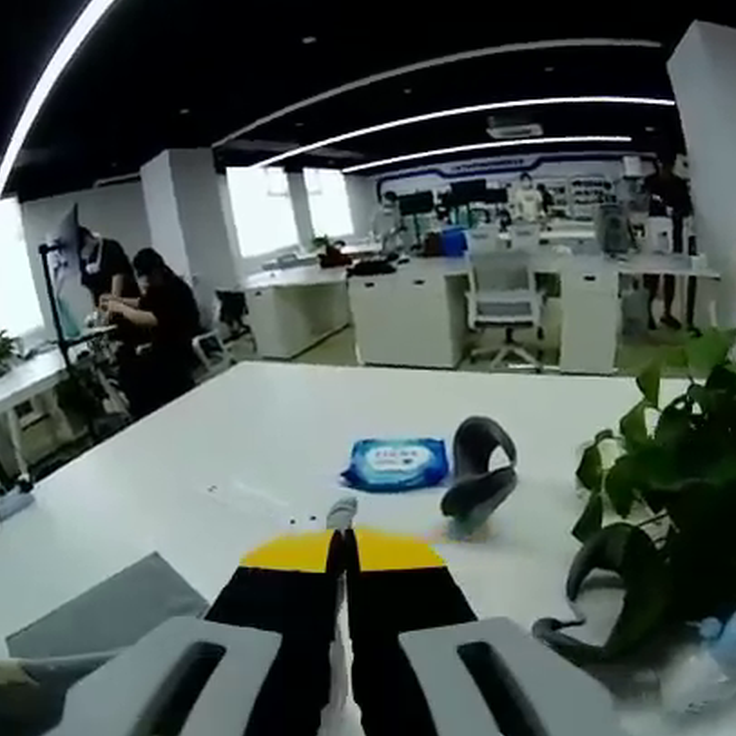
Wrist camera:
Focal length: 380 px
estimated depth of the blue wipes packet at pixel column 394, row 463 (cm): 62.2
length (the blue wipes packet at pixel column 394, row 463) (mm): 170
